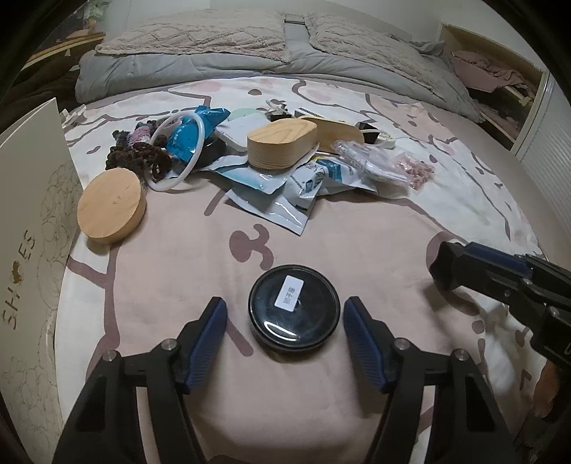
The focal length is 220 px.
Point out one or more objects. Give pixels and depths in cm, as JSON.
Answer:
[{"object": "bed", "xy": [357, 250], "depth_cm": 15.3}, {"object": "round black tin", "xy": [293, 307], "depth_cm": 10.8}]

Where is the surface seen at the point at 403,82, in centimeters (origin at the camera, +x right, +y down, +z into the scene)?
(49.5, -66.7, 61.4)

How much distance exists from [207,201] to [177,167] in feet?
0.226

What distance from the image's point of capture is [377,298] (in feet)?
0.427

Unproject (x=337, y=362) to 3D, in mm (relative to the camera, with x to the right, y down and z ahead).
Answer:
(29, 63, 105)

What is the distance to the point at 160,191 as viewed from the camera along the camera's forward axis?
0.176m

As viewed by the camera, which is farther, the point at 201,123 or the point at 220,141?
the point at 220,141

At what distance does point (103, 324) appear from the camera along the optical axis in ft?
0.321

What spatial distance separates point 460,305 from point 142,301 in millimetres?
229

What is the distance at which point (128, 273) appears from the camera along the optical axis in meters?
0.124

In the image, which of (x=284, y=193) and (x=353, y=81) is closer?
(x=284, y=193)

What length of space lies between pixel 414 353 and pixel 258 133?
18.6cm

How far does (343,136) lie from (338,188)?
88mm

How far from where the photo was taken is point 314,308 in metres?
0.109

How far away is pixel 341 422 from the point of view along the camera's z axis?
0.084m

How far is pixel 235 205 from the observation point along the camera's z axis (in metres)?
0.170

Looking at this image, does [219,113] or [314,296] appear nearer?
[314,296]

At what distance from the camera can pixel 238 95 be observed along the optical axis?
32.2 centimetres
